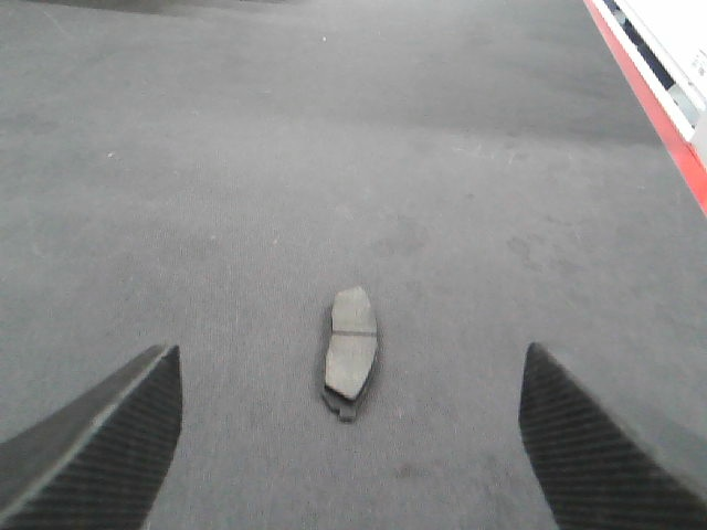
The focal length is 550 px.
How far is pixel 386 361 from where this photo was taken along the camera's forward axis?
1.293 ft

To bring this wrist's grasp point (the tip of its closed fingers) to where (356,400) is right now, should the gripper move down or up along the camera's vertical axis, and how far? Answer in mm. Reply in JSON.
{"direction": "down", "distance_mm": 73}

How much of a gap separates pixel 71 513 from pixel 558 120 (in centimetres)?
71.7

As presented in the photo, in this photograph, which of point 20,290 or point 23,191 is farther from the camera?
point 23,191

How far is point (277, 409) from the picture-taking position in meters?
0.362

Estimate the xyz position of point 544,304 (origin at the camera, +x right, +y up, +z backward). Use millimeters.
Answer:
(155, -47, -448)

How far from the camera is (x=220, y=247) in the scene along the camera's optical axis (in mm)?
476

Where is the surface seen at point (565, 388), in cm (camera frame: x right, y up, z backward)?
(3.8, -2.6, -10.0)

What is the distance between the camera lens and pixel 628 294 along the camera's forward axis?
0.463 meters

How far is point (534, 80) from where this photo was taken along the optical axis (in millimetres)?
793

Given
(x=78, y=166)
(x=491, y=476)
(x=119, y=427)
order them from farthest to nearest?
1. (x=78, y=166)
2. (x=491, y=476)
3. (x=119, y=427)

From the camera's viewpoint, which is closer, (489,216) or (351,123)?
(489,216)

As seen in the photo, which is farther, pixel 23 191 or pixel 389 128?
pixel 389 128

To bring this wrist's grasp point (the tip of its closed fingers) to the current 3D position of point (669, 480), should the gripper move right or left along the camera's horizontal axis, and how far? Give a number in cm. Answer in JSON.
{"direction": "right", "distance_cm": 4.0}

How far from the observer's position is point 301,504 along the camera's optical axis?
1.041 ft

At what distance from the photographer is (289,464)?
33.4cm

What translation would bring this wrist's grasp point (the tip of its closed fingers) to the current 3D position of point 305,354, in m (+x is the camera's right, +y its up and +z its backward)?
(-0.035, -0.049, -0.275)

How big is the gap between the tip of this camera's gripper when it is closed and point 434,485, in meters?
0.243

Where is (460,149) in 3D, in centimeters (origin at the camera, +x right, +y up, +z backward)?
(12.3, 11.2, -63.0)

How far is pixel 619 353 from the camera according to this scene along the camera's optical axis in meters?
0.413

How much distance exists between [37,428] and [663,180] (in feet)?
2.151

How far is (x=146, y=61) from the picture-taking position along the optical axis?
761mm

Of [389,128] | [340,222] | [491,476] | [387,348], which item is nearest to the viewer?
[491,476]

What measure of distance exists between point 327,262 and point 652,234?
314 millimetres

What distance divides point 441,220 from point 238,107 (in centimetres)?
30.6

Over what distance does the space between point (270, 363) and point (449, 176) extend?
11.84 inches

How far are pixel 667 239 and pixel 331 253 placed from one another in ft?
1.050
